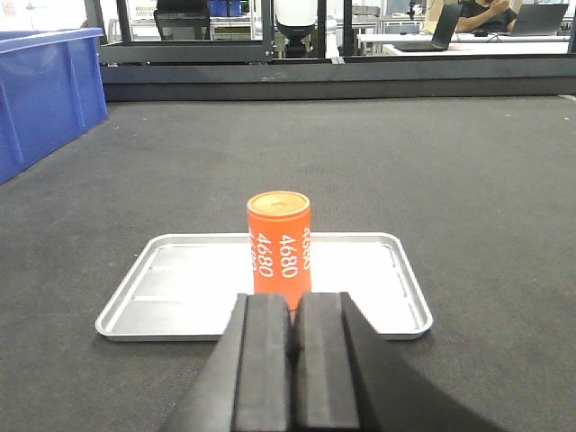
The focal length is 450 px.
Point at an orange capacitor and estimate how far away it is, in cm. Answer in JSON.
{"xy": [277, 242], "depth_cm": 30.5}
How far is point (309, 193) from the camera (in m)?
0.543
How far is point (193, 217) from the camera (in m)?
0.492
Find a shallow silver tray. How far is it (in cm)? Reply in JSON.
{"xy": [180, 298], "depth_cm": 35.5}
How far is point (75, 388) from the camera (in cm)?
27.8
